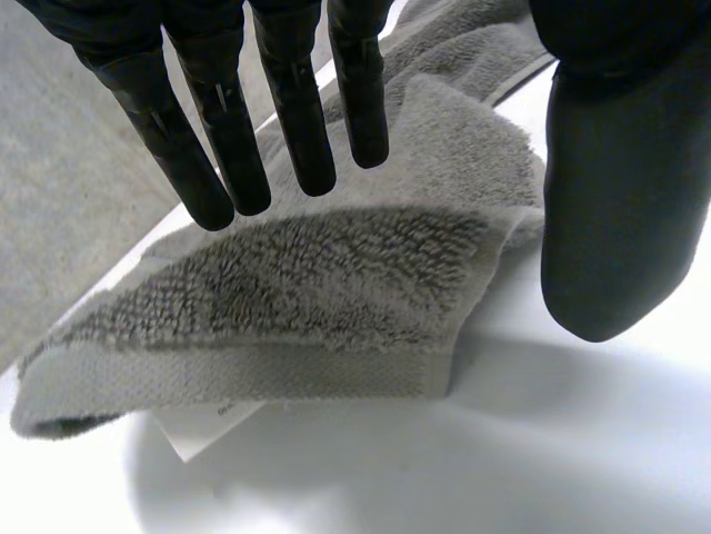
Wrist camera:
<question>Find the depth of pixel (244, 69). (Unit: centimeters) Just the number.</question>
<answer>70.1</answer>
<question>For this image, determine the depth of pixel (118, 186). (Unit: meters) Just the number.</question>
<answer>0.589</answer>
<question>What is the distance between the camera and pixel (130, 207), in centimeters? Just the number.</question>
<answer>60.0</answer>
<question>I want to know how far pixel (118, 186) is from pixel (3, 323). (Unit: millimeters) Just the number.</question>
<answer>215</answer>
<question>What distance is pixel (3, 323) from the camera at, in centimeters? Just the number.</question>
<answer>51.3</answer>
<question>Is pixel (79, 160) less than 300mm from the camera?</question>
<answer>nope</answer>
